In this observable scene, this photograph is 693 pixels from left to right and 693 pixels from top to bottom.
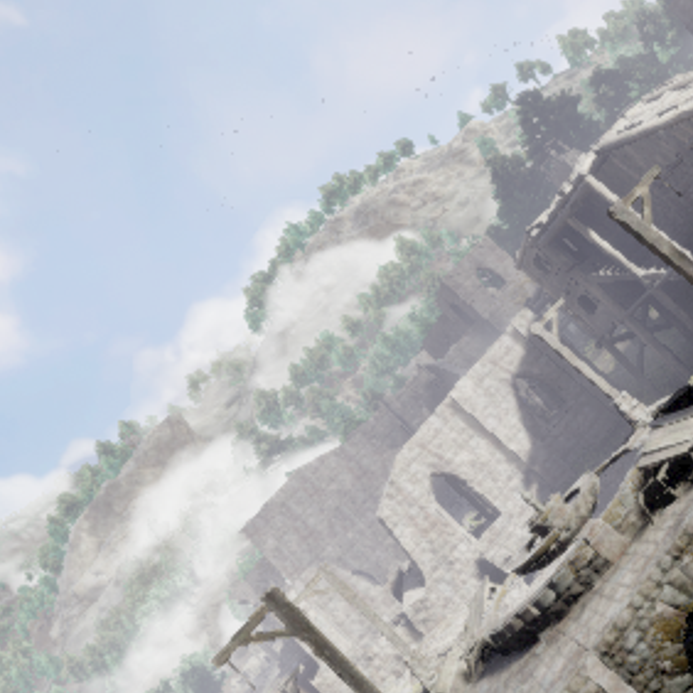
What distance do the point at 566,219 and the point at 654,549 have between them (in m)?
21.9

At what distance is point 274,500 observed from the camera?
5983 cm

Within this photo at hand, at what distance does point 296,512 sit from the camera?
59.5 m

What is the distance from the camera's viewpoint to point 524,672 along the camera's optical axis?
16.1 m

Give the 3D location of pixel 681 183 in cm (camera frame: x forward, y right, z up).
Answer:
(3114, 1424, 691)

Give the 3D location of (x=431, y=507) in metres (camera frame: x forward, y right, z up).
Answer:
(39.35, 4.50, -7.84)

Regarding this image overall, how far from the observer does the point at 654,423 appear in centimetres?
1675

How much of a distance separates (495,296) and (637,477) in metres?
51.0

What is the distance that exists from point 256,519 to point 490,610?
4146 centimetres

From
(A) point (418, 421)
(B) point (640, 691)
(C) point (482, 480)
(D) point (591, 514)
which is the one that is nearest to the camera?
(B) point (640, 691)

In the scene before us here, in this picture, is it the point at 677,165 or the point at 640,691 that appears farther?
the point at 677,165

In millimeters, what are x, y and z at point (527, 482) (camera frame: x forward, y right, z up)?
(39271, 9349, -6751)

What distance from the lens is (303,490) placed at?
5947 centimetres

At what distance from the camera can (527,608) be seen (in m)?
16.6

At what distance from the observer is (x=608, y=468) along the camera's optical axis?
20.8 m

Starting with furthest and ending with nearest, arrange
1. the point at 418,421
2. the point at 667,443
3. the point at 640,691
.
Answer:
the point at 418,421 → the point at 667,443 → the point at 640,691

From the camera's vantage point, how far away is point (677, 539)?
13193 millimetres

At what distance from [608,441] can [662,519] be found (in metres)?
24.6

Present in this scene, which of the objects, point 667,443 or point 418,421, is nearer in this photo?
point 667,443

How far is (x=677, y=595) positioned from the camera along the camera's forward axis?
1300 cm

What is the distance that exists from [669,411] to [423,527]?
22.7 meters

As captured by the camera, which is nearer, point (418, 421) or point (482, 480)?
point (482, 480)

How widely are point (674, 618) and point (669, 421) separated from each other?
482 cm
